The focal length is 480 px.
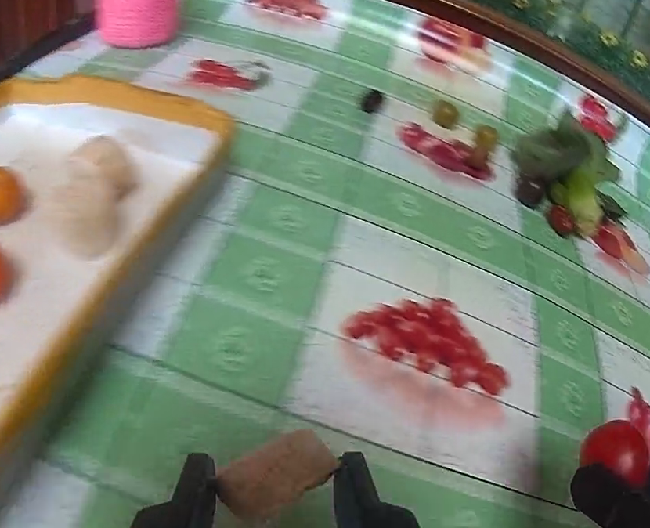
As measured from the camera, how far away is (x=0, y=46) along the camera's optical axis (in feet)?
3.55

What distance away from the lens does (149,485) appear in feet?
0.52

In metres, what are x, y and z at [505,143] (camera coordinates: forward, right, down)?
(0.448, 0.180, -0.124)

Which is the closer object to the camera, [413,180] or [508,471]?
[508,471]

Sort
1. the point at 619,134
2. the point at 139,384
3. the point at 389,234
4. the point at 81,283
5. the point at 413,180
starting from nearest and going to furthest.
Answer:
the point at 139,384 → the point at 81,283 → the point at 389,234 → the point at 413,180 → the point at 619,134

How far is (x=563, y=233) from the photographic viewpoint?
0.36 meters

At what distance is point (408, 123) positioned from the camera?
0.41m

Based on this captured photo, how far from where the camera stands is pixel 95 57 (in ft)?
1.22

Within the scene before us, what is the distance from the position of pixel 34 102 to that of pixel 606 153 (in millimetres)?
471

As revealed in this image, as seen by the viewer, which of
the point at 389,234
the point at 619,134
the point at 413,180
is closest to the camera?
the point at 389,234

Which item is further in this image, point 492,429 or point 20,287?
point 492,429

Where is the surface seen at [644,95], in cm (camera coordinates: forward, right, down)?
(109.4, 91.3, -51.4)

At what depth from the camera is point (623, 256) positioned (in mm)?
387

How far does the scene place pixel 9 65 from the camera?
1.064 ft

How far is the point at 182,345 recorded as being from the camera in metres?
0.20

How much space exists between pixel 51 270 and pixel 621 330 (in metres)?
0.37

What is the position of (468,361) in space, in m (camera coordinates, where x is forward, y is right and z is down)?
(0.244, 0.077, 0.049)

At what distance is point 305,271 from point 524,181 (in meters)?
0.23

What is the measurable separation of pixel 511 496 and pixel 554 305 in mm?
147

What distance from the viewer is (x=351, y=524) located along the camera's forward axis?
84mm

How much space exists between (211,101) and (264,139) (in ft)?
0.20

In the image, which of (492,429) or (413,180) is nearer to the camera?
(492,429)

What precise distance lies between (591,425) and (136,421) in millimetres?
246
